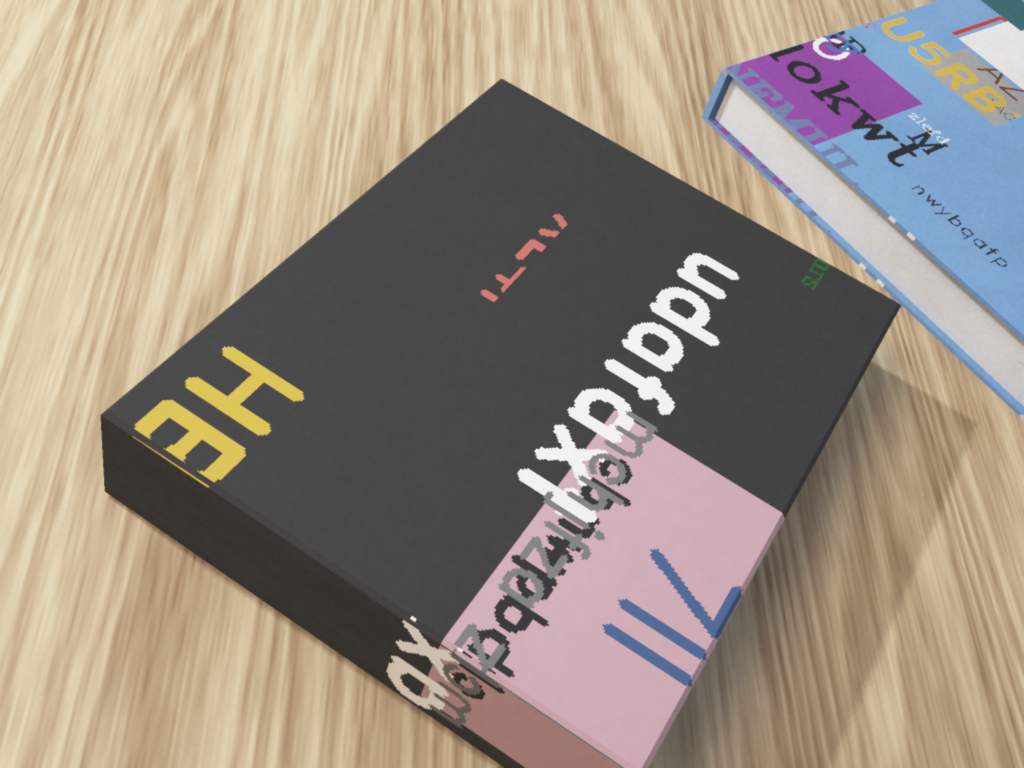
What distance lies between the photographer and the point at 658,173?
0.240m

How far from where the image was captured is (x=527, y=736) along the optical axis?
0.169m

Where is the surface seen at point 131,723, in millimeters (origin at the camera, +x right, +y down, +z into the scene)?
(-54, 48, 171)

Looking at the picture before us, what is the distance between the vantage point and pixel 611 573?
0.585 feet

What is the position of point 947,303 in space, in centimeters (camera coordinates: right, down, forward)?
(9.3, -1.7, 25.8)

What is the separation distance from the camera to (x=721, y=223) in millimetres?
235

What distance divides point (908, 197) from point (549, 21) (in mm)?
100

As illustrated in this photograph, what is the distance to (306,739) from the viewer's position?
17.5cm

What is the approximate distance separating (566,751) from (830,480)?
0.088 meters

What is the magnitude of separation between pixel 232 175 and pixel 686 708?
136 millimetres

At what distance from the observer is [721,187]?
0.278 m

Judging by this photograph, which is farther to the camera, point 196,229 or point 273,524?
point 196,229

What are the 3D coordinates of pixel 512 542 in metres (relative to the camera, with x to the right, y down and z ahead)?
(0.000, 0.023, 0.178)

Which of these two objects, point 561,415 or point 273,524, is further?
point 561,415

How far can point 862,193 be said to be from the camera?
26.3 centimetres

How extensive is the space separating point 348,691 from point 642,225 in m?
0.102

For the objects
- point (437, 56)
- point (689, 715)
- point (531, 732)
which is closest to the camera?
point (531, 732)

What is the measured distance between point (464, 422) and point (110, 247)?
8.2cm

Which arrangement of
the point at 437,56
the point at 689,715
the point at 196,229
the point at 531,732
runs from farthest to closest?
the point at 437,56, the point at 196,229, the point at 689,715, the point at 531,732

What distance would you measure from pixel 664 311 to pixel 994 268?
0.085 meters

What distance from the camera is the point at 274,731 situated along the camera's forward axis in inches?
6.87

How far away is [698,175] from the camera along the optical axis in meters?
0.278

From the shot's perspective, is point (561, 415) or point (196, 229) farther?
point (196, 229)
